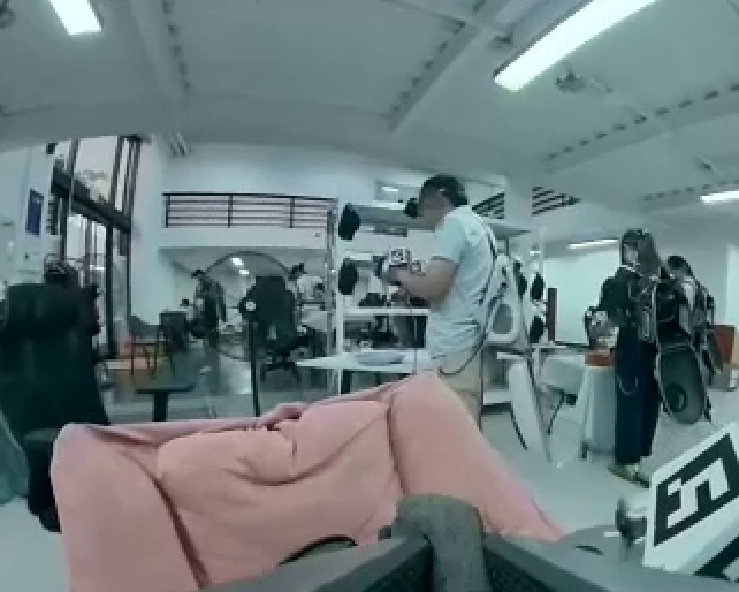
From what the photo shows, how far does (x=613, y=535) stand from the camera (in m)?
0.154

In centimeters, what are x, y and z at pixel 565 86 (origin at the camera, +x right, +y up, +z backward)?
(123.6, 151.9, -206.0)

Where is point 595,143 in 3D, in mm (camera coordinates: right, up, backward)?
(2410, 1854, -3371)

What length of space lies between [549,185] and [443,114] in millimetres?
1770

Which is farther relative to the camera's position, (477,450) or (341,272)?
(341,272)

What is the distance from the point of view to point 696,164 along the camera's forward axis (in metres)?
3.123

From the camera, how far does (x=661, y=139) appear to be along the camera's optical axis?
9.433 ft

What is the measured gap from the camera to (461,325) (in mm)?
1318

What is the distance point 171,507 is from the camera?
1.256ft

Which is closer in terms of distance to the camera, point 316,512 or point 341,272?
point 316,512

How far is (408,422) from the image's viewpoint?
23.46 inches

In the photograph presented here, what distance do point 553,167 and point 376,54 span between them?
260.4cm

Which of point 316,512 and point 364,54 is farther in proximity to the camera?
point 364,54

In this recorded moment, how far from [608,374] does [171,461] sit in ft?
8.026

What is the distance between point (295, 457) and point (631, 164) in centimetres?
495.0

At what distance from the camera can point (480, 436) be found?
0.563 meters

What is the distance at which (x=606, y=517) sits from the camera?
133.9 centimetres

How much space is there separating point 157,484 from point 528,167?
15.138 feet

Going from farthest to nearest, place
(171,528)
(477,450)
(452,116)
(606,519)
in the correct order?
(452,116) > (606,519) > (477,450) > (171,528)

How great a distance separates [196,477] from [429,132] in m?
3.966

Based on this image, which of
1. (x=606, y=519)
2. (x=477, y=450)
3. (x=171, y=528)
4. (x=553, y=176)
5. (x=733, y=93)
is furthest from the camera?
(x=553, y=176)

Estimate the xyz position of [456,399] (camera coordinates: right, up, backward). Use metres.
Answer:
(0.162, -0.195, -0.624)

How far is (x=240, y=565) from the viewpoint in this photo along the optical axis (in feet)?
1.229
